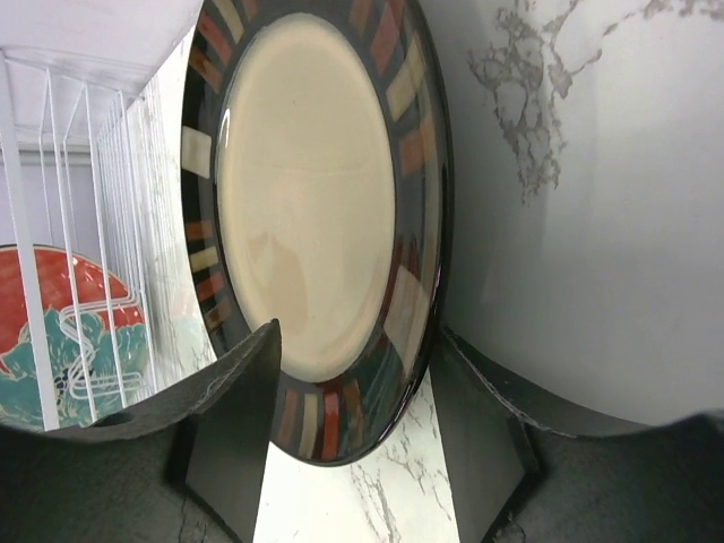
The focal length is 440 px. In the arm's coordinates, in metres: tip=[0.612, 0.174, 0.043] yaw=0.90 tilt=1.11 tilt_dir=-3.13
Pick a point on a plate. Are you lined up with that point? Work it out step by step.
Plate: pixel (315, 149)
Going straight down, the gripper lands at: (377, 329)
Offset right in the image ≈ -0.043 m
Offset up in the image ≈ 0.068 m
Image right, in the arm's axes = (cos(yaw), sin(yaw)) = (cos(0.90), sin(0.90)) = (0.622, 0.783)
Image up, in the arm's axes = (-sin(yaw), cos(yaw)) = (-0.783, 0.622)
Move = offset right * image right + offset up * image up = -0.043 * (0.622, 0.783) + 0.068 * (-0.783, 0.622) = (-0.080, 0.009) m
New position = tip + move = (0.612, 0.174) + (-0.080, 0.009) = (0.532, 0.183) m
Distance to move = sqrt((-0.080)^2 + 0.009^2) = 0.081 m
Lined up (within 0.02 m)? 0.081 >= 0.02, so no
